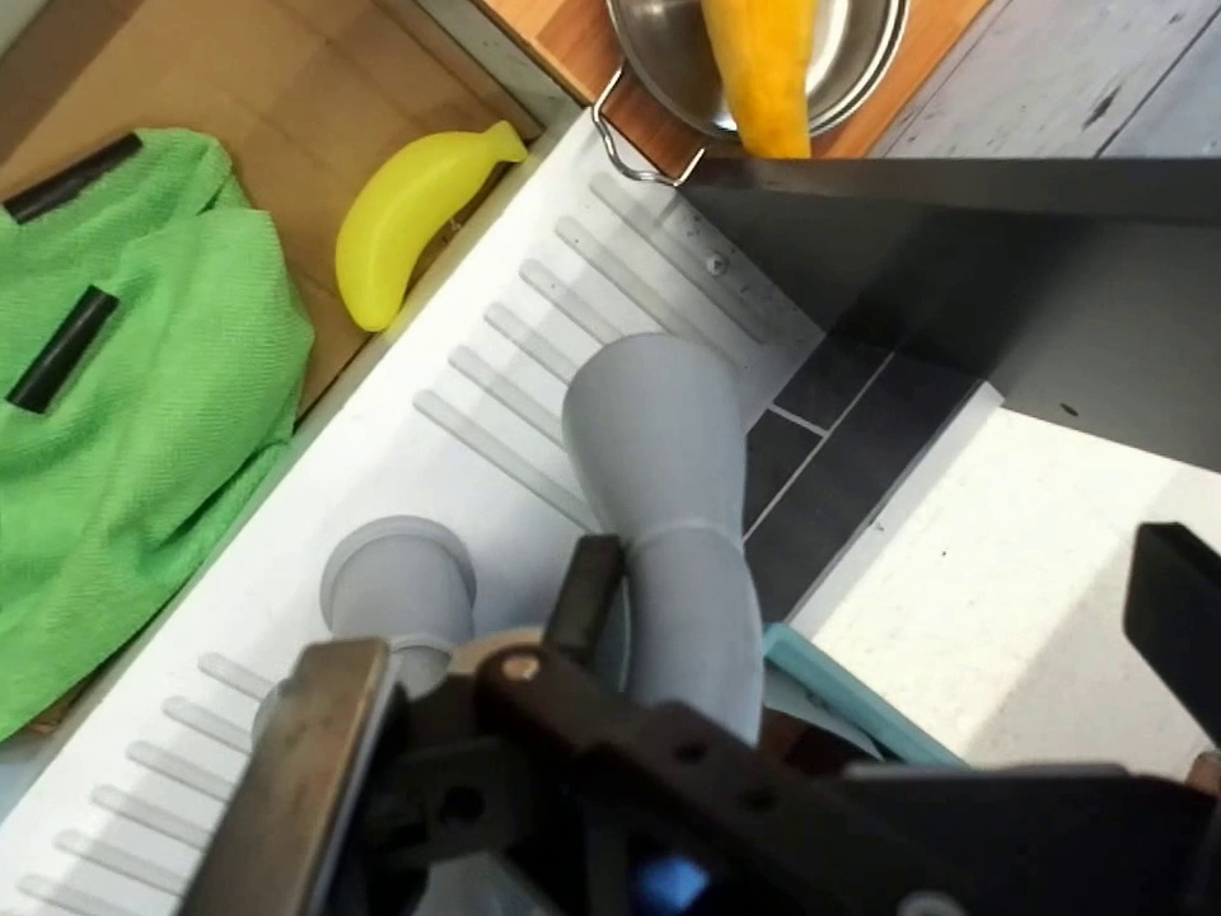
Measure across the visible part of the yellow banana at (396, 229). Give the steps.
Real size ≈ 8.3 cm
Opposite edges: (342, 297), (475, 133)
Apparent size = √((475 - 342)² + (297 - 133)²) = 211 px
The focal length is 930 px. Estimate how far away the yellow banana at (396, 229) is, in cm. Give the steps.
Distance = focal length × real size / apparent size = 930 × 8.3 / 211 = 36.6 cm
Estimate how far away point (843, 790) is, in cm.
8.6
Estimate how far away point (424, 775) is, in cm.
11.0
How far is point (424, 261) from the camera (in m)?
0.39
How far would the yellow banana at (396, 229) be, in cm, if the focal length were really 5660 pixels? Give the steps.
Distance = focal length × real size / apparent size = 5660 × 8.3 / 211 = 222.6 cm
